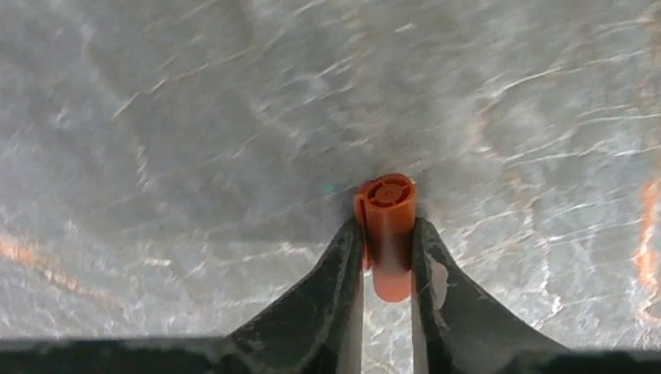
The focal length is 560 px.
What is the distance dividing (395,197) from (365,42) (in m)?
0.040

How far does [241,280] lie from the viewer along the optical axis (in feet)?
0.551

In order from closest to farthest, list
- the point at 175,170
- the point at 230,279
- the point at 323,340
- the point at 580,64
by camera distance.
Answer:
the point at 323,340 → the point at 580,64 → the point at 175,170 → the point at 230,279

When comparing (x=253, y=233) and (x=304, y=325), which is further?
(x=253, y=233)

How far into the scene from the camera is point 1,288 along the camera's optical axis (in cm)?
17.0

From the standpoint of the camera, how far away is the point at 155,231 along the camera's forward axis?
0.494ft

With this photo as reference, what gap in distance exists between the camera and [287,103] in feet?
0.389

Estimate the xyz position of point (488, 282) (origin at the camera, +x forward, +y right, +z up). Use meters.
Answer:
(0.169, 0.048, -0.029)

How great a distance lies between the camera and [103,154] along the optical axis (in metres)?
0.130

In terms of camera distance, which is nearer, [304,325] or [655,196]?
[304,325]

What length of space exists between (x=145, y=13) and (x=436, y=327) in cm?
7.4

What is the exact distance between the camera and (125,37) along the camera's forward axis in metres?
0.108

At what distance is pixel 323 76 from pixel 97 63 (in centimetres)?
4.3

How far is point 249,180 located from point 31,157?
4.7 centimetres

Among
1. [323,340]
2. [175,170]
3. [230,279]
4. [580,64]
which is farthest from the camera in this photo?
[230,279]

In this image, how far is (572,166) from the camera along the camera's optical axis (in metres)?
0.131

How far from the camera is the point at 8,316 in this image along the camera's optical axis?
0.181m

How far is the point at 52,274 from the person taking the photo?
16.5cm

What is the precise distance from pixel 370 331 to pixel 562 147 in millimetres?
96

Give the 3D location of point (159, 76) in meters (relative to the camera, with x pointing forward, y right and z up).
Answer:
(0.114, -0.033, 0.022)

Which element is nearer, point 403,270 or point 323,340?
point 323,340

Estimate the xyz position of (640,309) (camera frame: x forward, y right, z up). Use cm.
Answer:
(18.2, 10.5, -4.2)

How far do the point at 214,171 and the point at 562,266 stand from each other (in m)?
0.104
